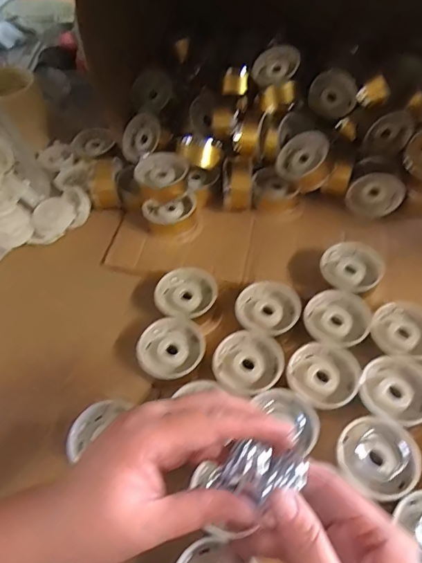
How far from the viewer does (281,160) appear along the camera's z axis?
0.57 metres

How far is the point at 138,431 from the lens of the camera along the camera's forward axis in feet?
0.78

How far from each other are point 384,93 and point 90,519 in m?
0.59

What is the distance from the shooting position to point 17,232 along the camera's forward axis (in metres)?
0.57

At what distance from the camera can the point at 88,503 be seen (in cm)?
23.2

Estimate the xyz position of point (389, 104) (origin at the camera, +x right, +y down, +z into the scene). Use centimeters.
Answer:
(23.8, -23.7, 58.7)

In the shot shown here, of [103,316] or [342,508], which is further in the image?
[103,316]

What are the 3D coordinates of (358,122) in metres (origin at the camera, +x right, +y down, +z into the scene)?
(0.202, -0.219, 0.604)

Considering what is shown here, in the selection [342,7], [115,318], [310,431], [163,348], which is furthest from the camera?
[342,7]

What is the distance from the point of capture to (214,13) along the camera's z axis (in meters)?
0.66

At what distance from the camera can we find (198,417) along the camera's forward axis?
246 millimetres

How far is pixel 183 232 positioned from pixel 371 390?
0.30 meters

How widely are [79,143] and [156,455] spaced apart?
23.03 inches

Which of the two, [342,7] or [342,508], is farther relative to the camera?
[342,7]

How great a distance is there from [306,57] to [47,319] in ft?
1.93

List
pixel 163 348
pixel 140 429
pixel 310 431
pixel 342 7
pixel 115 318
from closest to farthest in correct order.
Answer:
pixel 140 429 < pixel 310 431 < pixel 163 348 < pixel 115 318 < pixel 342 7

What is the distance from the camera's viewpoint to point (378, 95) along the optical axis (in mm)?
587

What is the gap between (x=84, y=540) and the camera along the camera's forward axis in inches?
9.23

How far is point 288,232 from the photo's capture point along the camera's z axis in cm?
57.0

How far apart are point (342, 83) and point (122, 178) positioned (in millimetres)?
335

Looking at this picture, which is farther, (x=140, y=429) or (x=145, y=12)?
(x=145, y=12)

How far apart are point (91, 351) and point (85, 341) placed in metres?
0.02

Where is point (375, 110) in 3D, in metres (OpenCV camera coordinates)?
(0.221, -0.230, 0.591)
